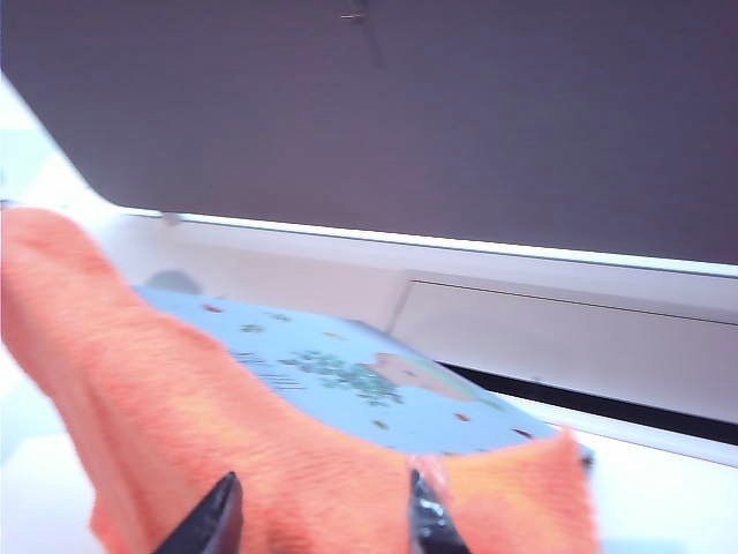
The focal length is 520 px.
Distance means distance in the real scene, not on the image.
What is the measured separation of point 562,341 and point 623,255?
0.289 ft

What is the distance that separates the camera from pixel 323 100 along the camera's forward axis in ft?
1.30

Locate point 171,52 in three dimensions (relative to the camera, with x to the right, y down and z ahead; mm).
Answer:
(-162, -176, 418)

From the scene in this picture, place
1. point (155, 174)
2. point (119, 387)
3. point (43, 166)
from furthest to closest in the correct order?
point (43, 166), point (155, 174), point (119, 387)

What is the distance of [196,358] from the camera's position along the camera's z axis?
0.16 m

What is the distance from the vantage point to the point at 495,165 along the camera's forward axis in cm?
38.5

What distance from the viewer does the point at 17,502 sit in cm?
39.5

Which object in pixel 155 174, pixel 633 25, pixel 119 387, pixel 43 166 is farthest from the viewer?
pixel 43 166

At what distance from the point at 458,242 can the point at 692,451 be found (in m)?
0.23

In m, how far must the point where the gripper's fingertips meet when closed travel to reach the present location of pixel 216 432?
0.05

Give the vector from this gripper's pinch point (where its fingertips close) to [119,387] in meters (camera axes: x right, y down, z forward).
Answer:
(-0.066, -0.005, 0.058)

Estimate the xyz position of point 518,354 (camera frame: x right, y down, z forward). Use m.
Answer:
(0.104, 0.058, 0.384)

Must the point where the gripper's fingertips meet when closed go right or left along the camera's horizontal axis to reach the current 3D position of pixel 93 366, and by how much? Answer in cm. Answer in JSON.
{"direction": "left", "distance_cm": 7.8}

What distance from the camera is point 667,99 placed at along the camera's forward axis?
1.001ft

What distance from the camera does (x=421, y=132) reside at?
38.6 centimetres

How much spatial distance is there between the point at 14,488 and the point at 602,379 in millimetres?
446

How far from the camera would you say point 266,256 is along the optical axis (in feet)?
1.75

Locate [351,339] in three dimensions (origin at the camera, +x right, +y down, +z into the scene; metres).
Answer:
(-0.016, 0.042, 0.342)

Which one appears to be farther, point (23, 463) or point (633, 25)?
point (23, 463)

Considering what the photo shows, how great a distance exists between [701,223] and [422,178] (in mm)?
199

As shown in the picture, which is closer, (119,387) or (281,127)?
(119,387)

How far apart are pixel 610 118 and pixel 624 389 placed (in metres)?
0.17

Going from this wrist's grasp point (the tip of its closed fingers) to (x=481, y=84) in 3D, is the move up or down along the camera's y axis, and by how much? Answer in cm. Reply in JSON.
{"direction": "up", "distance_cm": 16.0}

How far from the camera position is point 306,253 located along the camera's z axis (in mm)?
523

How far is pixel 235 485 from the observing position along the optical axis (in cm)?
9.0

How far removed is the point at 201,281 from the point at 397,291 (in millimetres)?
209
